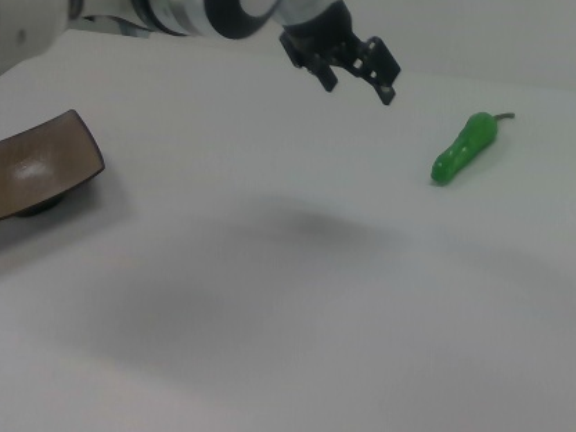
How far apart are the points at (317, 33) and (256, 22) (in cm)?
12.8
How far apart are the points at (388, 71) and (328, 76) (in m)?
0.117
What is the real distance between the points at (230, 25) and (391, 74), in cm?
24.3
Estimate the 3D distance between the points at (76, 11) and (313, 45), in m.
0.260
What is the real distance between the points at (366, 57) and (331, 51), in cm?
5.4
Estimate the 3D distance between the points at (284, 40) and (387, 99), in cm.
14.2
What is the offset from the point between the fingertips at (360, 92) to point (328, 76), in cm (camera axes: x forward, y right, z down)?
1.2, -4.1, -2.0
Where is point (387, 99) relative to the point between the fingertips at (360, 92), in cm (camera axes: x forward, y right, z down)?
-3.6, 3.4, 0.9
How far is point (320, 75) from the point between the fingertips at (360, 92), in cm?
5.4
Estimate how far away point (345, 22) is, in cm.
94.8
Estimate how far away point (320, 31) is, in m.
0.927
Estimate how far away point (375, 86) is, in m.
0.996
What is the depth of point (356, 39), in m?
0.965
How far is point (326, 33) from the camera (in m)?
0.932
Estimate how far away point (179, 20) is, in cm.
80.0
